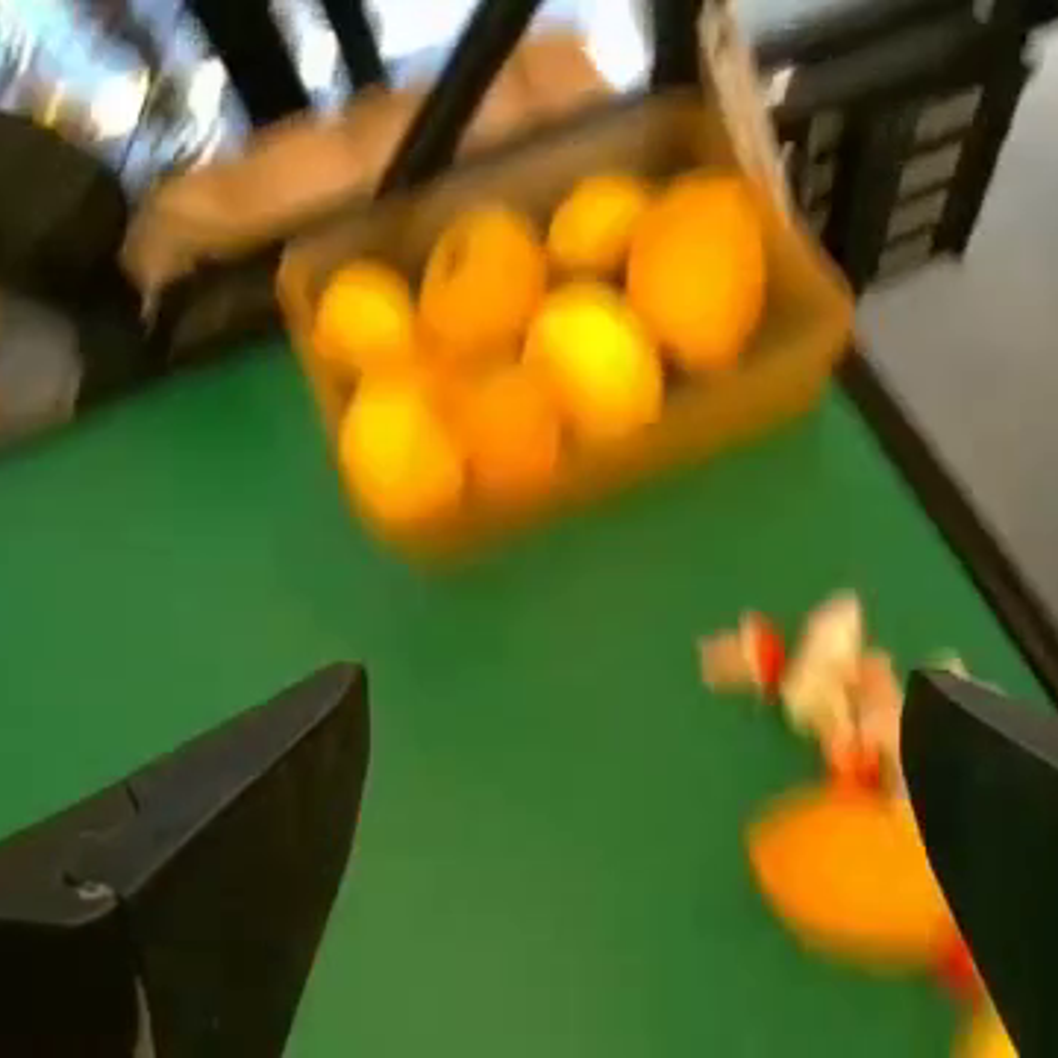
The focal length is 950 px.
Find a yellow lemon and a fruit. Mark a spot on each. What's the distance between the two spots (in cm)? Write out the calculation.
Yellow lemon: pixel (592, 351), depth ≈ 45.1 cm
Fruit: pixel (697, 251), depth ≈ 47.3 cm
Offset across the image ≈ 7.6 cm
Depth offset = 47.3 − 45.1 = 2.2 cm
Total distance = √(offset across the image² + depth offset²) = √(7.6² + 2.2²) = 7.9 cm
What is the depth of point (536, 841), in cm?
42.4
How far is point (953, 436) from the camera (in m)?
1.388
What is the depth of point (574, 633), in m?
0.464
